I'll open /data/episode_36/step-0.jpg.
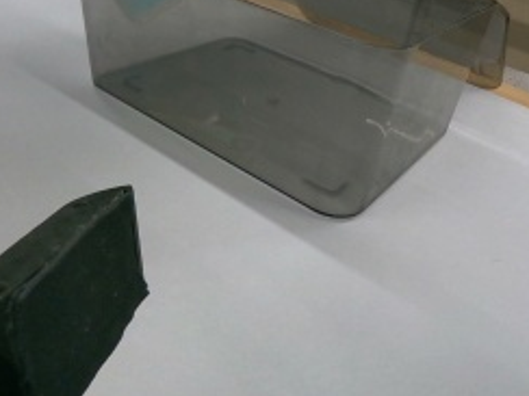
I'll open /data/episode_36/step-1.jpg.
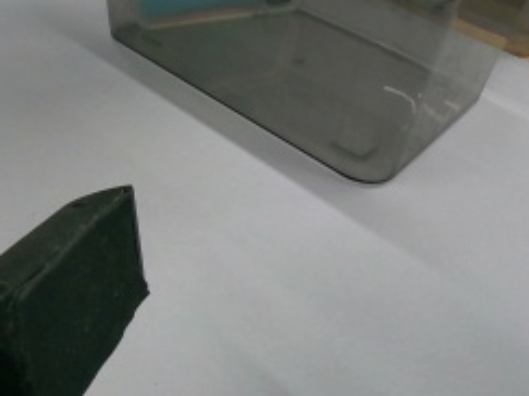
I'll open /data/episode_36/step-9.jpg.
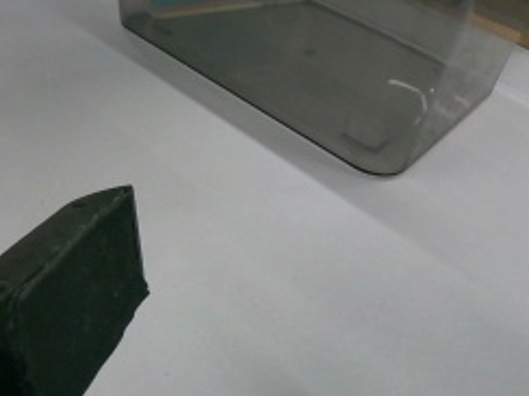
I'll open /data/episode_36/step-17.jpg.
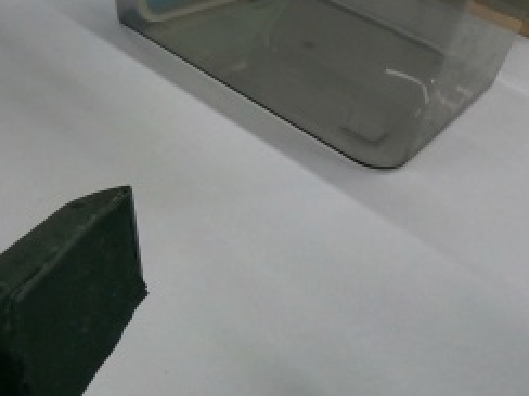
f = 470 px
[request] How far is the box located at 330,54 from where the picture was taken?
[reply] Close to 213 mm.
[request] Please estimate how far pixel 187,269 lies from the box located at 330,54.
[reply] Just about 114 mm.
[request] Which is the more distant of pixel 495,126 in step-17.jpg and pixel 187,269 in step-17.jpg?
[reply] That would be pixel 495,126 in step-17.jpg.
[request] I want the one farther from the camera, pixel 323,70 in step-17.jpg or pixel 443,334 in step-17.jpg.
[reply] Pixel 323,70 in step-17.jpg.
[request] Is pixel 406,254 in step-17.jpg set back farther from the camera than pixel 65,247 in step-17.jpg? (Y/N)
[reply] Y
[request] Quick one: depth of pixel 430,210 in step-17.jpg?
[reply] Around 216 mm.
